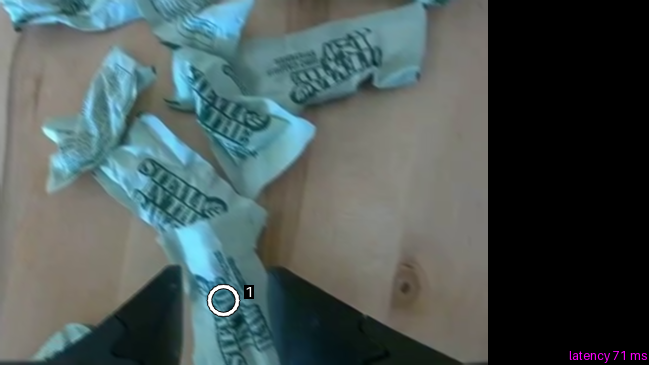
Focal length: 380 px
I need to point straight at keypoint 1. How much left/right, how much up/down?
Left 0.0 centimetres, down 0.9 centimetres.
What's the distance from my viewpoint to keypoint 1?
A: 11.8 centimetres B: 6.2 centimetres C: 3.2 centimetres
A
